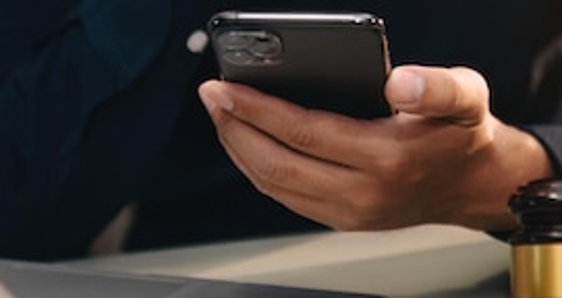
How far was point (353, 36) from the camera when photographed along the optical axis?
73 cm

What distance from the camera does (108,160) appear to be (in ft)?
3.85

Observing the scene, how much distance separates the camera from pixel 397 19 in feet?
4.32

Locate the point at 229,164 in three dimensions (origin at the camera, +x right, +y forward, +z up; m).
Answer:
(-0.05, 1.36, -0.02)

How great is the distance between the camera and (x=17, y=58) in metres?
1.28

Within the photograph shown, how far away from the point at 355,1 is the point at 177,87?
24 centimetres

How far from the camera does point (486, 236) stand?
1038 millimetres

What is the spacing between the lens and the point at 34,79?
117cm

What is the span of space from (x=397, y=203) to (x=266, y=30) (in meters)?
0.18

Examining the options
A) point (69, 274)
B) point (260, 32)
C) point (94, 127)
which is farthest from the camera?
point (94, 127)

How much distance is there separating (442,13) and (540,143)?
36 centimetres

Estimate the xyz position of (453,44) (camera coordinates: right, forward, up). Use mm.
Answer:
(168, 1319, 102)

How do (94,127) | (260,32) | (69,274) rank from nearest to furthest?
(260,32) < (69,274) < (94,127)

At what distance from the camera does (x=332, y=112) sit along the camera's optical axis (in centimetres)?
85

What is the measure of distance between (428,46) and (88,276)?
511 mm

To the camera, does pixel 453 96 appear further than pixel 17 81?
No

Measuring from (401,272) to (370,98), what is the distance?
7.7 inches

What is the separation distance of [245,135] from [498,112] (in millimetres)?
543

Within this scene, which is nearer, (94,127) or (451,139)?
(451,139)

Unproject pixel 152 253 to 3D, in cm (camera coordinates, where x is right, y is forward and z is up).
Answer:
(-10, 106, -8)

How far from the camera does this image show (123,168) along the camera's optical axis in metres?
1.18

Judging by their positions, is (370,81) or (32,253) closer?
(370,81)

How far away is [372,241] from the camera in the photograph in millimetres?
1052
